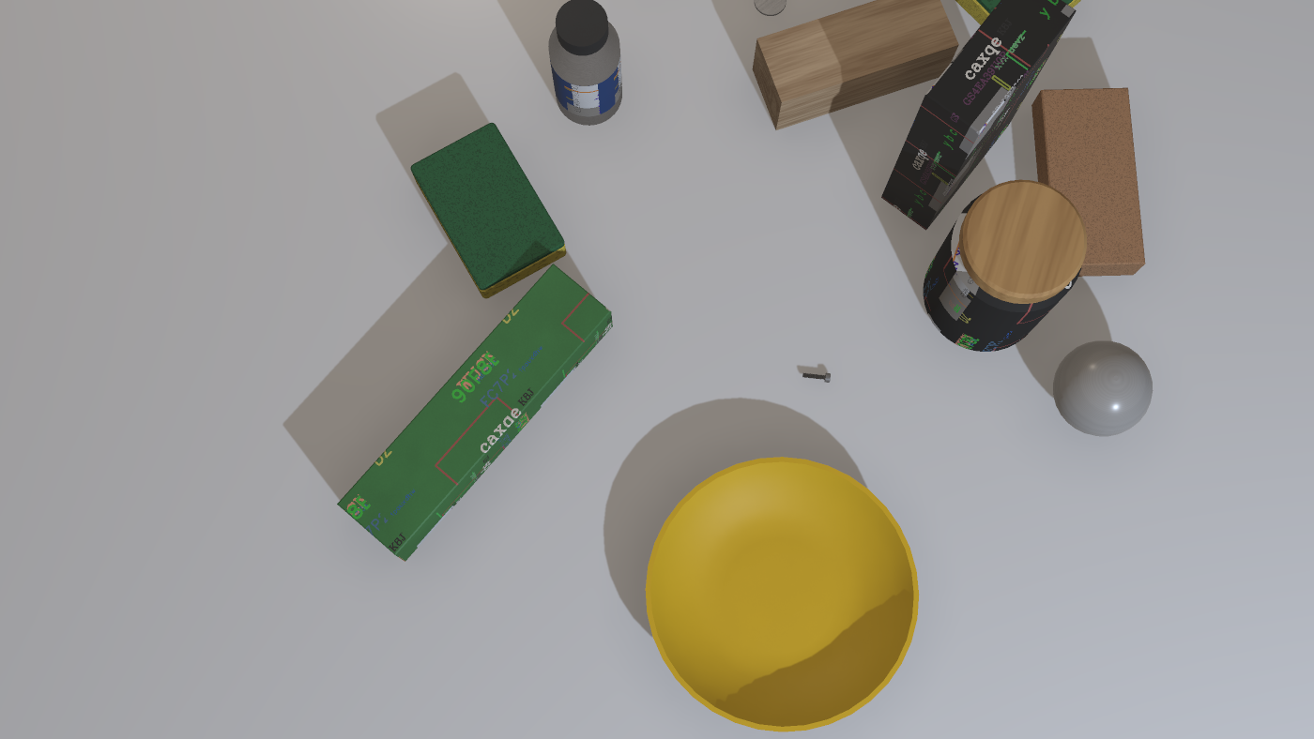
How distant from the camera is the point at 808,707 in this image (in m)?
0.903

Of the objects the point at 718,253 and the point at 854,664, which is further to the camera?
the point at 718,253

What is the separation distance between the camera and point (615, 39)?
3.037 feet

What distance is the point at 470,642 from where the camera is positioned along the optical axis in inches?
36.53

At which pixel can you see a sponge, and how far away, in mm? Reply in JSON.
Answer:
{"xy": [489, 210], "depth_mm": 959}

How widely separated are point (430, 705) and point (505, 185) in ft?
1.028

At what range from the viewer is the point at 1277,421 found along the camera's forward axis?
95.8cm

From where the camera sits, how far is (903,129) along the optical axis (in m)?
0.999

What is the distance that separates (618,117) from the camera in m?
1.000

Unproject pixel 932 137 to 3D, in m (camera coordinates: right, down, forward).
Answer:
(0.151, -0.127, 0.864)

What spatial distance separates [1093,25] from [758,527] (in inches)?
15.40

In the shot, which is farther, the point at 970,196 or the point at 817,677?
the point at 970,196

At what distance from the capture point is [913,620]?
2.964ft

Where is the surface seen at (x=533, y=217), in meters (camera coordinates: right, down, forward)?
(-0.075, -0.092, 0.958)

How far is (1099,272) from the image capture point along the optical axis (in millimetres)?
969

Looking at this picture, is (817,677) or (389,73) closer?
(817,677)

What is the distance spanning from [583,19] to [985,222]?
0.255 m

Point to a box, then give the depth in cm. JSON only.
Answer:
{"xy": [477, 413], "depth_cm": 92.0}

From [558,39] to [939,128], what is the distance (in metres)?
0.225
